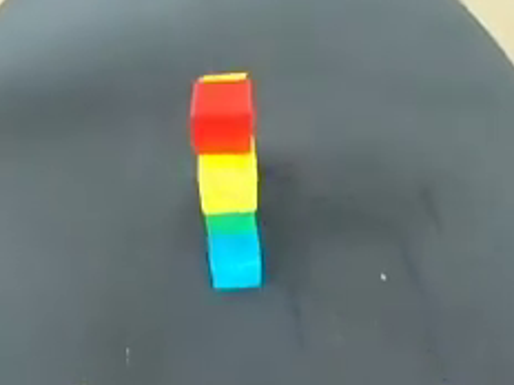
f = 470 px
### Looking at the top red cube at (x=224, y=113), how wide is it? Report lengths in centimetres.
about 3.0 centimetres

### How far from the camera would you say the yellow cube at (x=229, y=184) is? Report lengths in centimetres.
about 24.6 centimetres

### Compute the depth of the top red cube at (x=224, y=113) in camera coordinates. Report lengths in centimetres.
about 22.2 centimetres

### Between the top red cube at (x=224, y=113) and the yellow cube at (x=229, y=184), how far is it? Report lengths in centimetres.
about 4.0 centimetres

